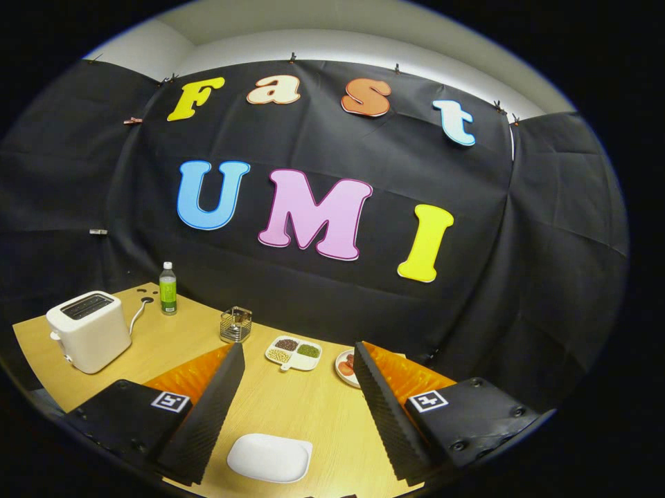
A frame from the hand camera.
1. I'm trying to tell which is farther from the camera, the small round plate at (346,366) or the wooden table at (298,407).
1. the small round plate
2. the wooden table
1
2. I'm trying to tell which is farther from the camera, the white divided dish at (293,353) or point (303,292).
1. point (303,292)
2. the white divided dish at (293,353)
1
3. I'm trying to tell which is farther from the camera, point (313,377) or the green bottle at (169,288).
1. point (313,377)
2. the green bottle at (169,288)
2
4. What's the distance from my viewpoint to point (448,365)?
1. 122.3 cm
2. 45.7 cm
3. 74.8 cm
3
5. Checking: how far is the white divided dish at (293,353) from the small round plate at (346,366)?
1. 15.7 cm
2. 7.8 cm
1
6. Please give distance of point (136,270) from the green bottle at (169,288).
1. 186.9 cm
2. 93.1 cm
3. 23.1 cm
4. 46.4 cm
4
